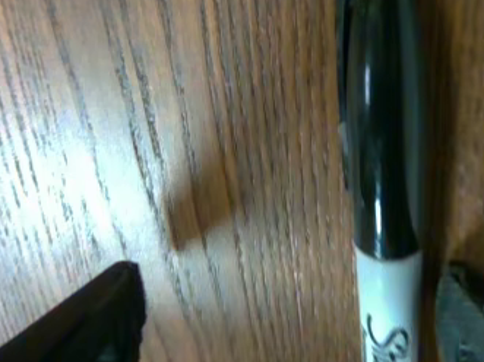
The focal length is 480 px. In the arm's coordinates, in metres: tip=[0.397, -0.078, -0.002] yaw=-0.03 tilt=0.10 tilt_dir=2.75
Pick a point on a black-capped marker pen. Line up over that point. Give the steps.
Black-capped marker pen: at (380, 95)
Spot straight below the gripper: (297, 253)
Error right in the picture ≈ 0.014 m
Error up in the picture ≈ 0.042 m
Picture right, in the arm's axes = (cos(yaw), sin(yaw)) = (cos(-0.03), sin(-0.03)) = (1.000, -0.030)
Picture up, in the arm's axes = (-sin(yaw), cos(yaw)) = (0.030, 1.000)
Move = error right × picture right + error up × picture up = 0.014 × (1.000, -0.030) + 0.042 × (0.030, 1.000) = (0.015, 0.042) m
Goal = tip + move = (0.397, -0.078) + (0.015, 0.042) = (0.412, -0.036) m
Distance to move = √(0.015² + 0.042²) = 0.045 m
Lined up already (within 0.02 m)? 0.045 ≥ 0.02, so no
